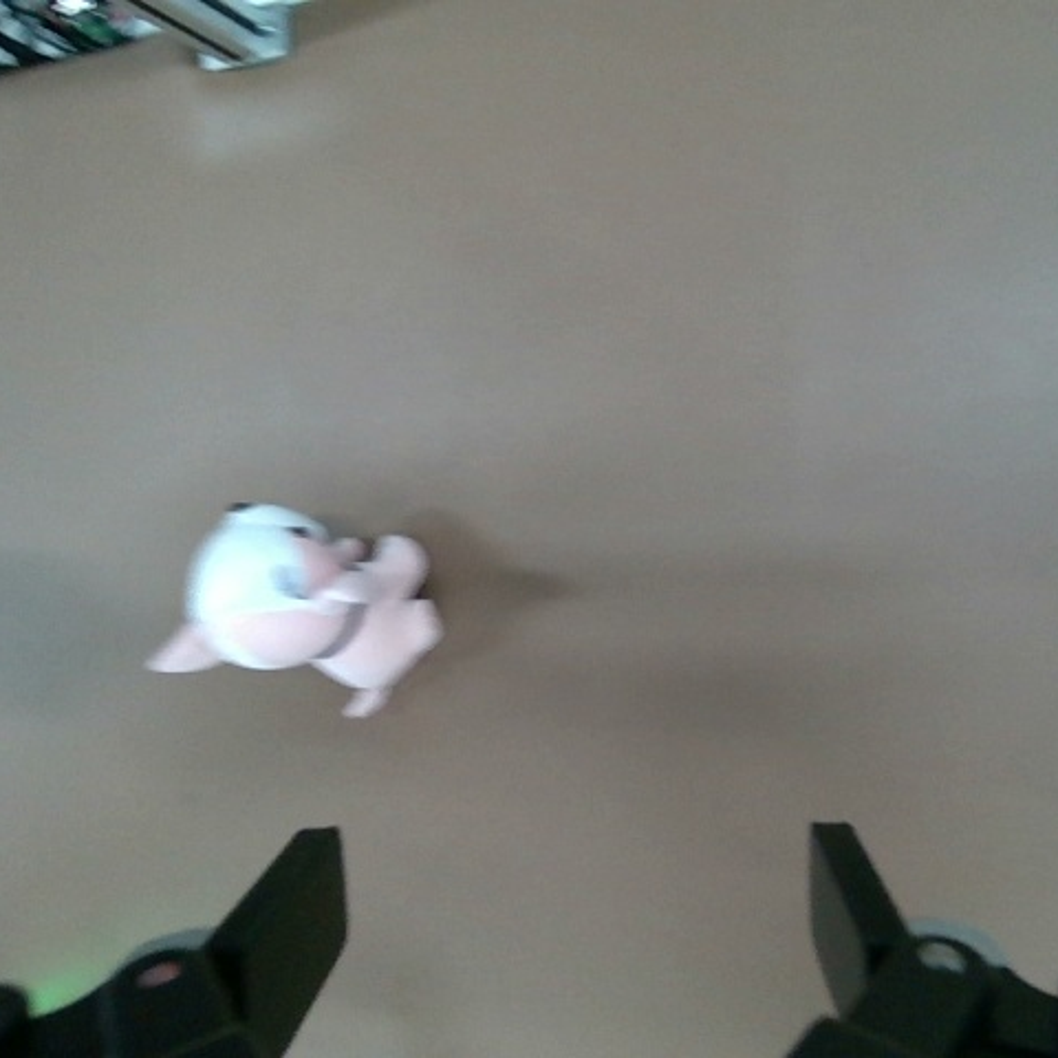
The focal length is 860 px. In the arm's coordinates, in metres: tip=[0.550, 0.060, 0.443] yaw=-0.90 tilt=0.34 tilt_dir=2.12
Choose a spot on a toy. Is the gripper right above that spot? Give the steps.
Toy: pixel (283, 596)
Spot straight below the gripper: (825, 569)
Error right in the picture ≈ -0.323 m
Error up in the picture ≈ -0.008 m
Picture right, in the arm's axes = (cos(yaw), sin(yaw)) = (cos(-0.90), sin(-0.90)) = (0.622, -0.783)
Picture up, in the arm's axes = (-sin(yaw), cos(yaw)) = (0.783, 0.622)
Move = error right * picture right + error up * picture up = -0.323 * (0.622, -0.783) + (-0.008) * (0.783, 0.622) = (-0.207, 0.248) m
Target = tip + move = (0.550, 0.060) + (-0.207, 0.248) = (0.343, 0.308) m
Length of the move = sqrt((-0.207)^2 + 0.248^2) = 0.323 m
Lined up (within 0.02 m)? 0.323 >= 0.02, so no
